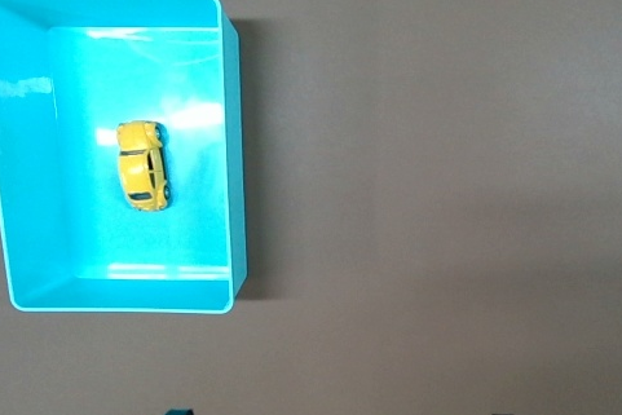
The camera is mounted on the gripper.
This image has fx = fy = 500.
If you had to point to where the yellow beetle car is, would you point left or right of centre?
Left.
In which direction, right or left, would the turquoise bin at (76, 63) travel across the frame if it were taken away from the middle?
Left.
